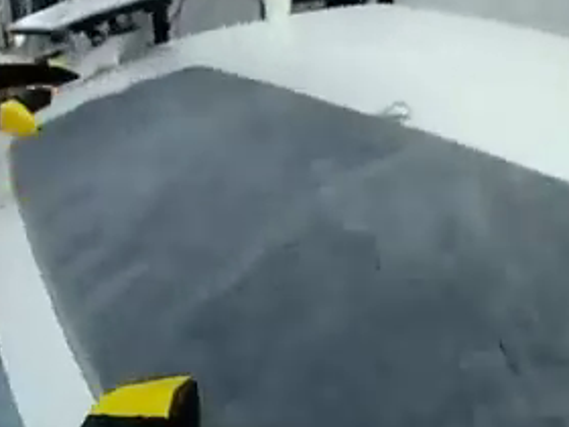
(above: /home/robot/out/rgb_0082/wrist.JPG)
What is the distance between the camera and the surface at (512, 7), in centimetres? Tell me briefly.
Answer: The depth of the surface at (512, 7) is 227.9 cm.
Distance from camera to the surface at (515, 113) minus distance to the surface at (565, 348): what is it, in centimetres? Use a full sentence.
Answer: The surface at (515, 113) is farther from the camera than the surface at (565, 348) by 25.2 cm.
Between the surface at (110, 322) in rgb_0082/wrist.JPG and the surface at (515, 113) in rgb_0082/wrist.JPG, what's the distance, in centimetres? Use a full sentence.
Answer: distance from the surface at (110, 322) in rgb_0082/wrist.JPG to the surface at (515, 113) in rgb_0082/wrist.JPG is roughly 44.1 cm
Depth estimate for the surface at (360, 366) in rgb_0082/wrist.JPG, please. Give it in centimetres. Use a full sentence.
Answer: Seen from the camera, the surface at (360, 366) in rgb_0082/wrist.JPG lies at a depth of 18.7 cm.
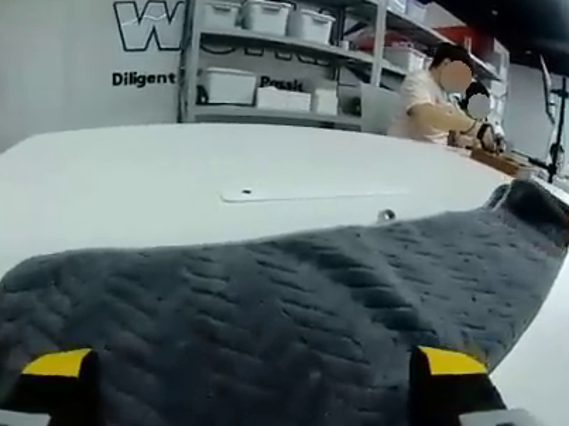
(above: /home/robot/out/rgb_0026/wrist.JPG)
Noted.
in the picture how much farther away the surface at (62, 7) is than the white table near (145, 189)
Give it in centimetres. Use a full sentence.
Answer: Subtracting the depth of the white table near (145, 189) from that of the surface at (62, 7) gives 110.1 cm.
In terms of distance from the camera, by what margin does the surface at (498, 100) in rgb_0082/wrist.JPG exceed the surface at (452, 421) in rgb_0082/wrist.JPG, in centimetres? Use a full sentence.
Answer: The range offset of the surface at (498, 100) in rgb_0082/wrist.JPG beyond the surface at (452, 421) in rgb_0082/wrist.JPG is 30.2 cm.
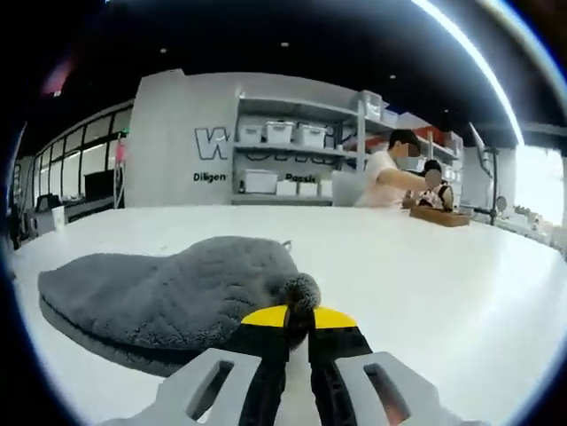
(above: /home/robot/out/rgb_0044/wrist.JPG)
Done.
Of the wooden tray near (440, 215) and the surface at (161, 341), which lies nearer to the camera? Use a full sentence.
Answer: Between the wooden tray near (440, 215) and the surface at (161, 341), the lens is nearest to the surface at (161, 341).
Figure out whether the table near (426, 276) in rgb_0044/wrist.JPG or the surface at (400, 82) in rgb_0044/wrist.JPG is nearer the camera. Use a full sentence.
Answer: Checking the surface at (400, 82) in rgb_0044/wrist.JPG against the table near (426, 276) in rgb_0044/wrist.JPG, the one with less depth is the table near (426, 276) in rgb_0044/wrist.JPG.
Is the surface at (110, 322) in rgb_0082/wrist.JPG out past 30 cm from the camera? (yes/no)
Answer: No.
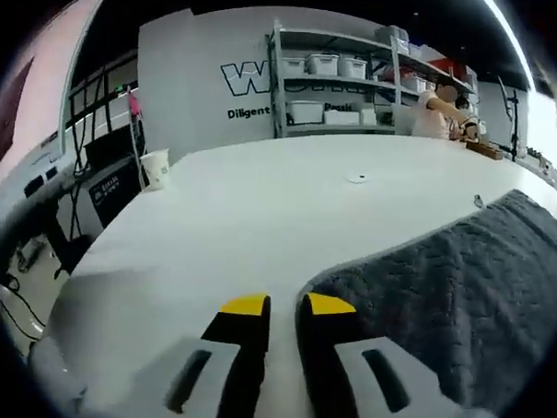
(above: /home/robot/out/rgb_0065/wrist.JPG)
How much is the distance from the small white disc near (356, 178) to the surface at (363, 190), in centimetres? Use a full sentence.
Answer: The distance separating the small white disc near (356, 178) and the surface at (363, 190) is roughly 5.5 cm.
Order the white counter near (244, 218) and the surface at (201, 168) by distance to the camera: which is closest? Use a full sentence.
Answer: Of the white counter near (244, 218) and the surface at (201, 168), the one in front from the camera's view is the white counter near (244, 218).
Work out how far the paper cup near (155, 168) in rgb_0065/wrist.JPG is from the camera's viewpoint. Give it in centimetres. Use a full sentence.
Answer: From the lens, the paper cup near (155, 168) in rgb_0065/wrist.JPG is about 36.8 cm away.
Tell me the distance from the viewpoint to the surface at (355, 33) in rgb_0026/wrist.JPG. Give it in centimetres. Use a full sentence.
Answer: From where the picture was taken, the surface at (355, 33) in rgb_0026/wrist.JPG is about 272.6 cm away.
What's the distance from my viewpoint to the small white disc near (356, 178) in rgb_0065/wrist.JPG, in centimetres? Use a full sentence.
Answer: Measured from the camera, the small white disc near (356, 178) in rgb_0065/wrist.JPG is 33.0 cm away.
